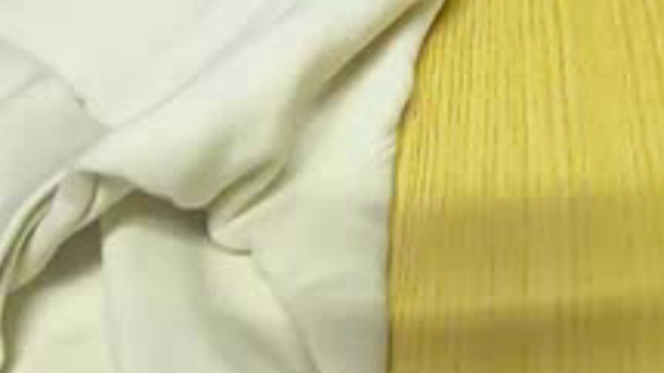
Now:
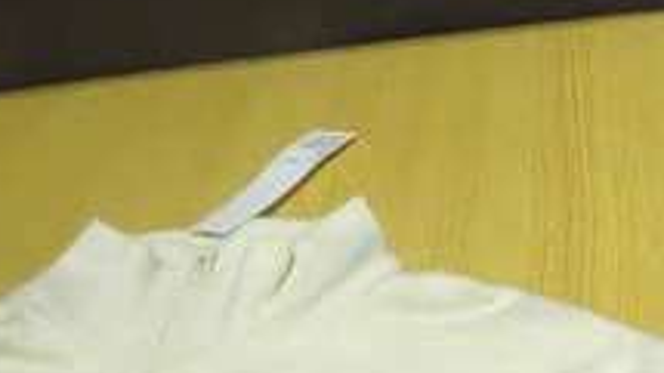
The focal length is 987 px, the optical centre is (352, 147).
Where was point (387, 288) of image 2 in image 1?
out of view
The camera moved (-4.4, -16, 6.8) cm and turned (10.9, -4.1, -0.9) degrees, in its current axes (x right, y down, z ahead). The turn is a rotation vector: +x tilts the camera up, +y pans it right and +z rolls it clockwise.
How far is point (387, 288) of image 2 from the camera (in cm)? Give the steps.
Match in image 1: out of view, so can't triangulate
Depth by eye ≈ 42.7 cm
